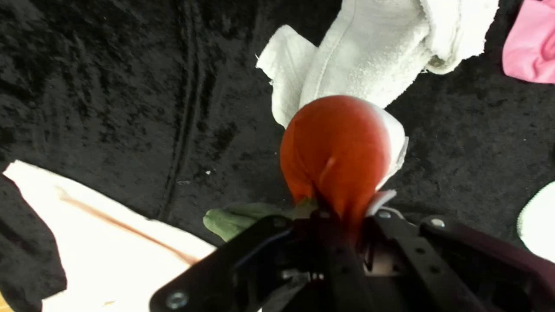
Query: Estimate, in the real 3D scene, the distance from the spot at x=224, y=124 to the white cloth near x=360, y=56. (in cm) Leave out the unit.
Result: 15.0
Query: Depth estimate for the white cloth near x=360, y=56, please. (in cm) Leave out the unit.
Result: 26.4
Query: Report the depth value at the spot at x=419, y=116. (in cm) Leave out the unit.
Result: 32.2
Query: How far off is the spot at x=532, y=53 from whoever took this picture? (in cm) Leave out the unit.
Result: 28.6
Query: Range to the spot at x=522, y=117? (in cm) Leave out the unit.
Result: 31.8
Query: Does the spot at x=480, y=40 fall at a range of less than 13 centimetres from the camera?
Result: No
